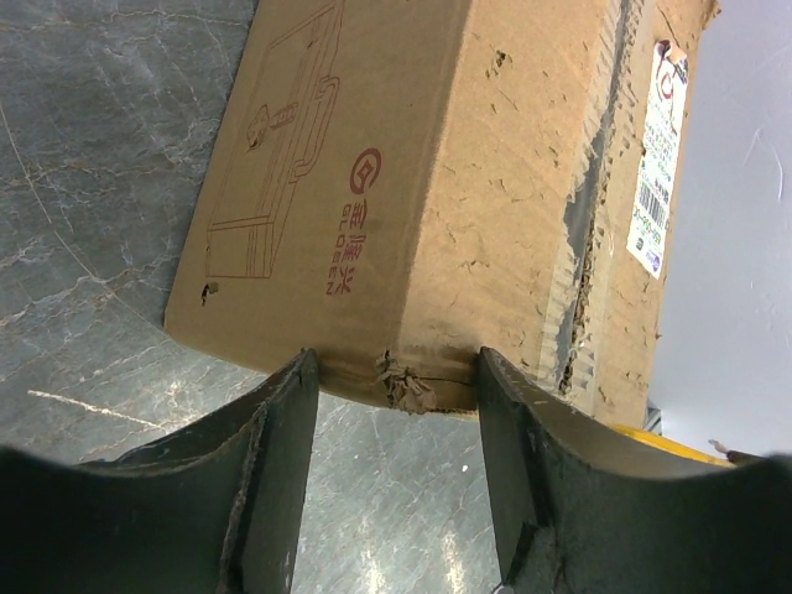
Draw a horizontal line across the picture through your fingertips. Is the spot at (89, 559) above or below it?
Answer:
below
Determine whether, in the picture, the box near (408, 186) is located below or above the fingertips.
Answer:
above
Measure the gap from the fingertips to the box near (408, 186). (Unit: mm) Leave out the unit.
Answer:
53
